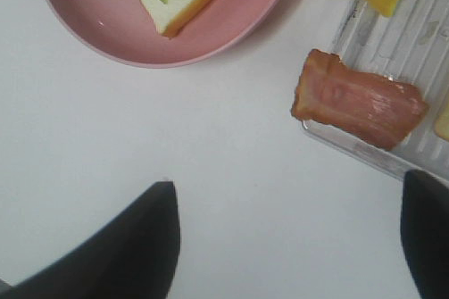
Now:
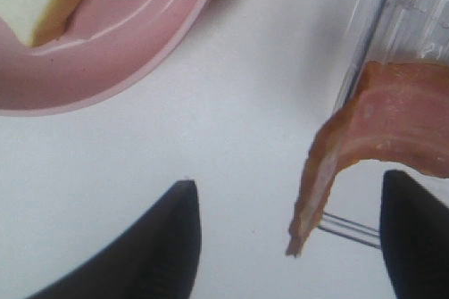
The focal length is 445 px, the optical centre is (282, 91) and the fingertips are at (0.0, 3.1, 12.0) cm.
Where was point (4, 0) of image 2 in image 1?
[158, 7]
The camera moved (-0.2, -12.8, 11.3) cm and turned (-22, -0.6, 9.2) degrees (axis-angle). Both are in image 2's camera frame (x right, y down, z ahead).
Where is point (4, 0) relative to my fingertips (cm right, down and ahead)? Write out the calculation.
Same point in image 1: (158, 7)
Lens distortion: small
With the camera's turn undone = (158, 7) rotated by (22, 0.6, -9.2) degrees = (115, -167)
Disparity in y = -167 − 0 = -167 px
Pixels from centre = -167 − 91 = -258 px
Depth = (focal length × move down − pixels from centre × move ahead) / disparity = (445 × (-12.8) − (-258) × 11.3) / (-167) = (-5696 − (-2915.4)) / (-167) = -2780.6 / (-167) = 16.7 cm
Right of the camera ≈ -10.3 cm
Down from the camera ≈ -3.4 cm
Offset = (right, down, depth) − fingertips = (-10.3, -3.4, 16.7) − (0.0, 3.1, 12.0) = (-10.3, -6.5, 4.7) cm
Would closing now pinch that exact spot? no
